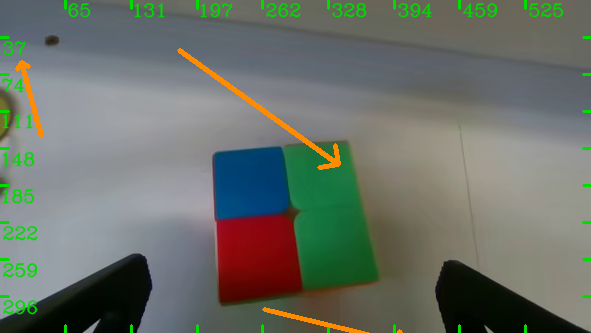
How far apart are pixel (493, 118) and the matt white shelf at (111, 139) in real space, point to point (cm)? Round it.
23 centimetres
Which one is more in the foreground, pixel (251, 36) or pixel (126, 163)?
Pixel (126, 163)
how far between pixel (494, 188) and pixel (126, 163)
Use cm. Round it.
21 centimetres
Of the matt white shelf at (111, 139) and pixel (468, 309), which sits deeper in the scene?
The matt white shelf at (111, 139)
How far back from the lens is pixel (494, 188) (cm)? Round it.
17 centimetres
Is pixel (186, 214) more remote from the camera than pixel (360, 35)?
No
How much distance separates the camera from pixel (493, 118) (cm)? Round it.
19 centimetres
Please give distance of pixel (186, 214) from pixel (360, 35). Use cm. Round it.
16 centimetres
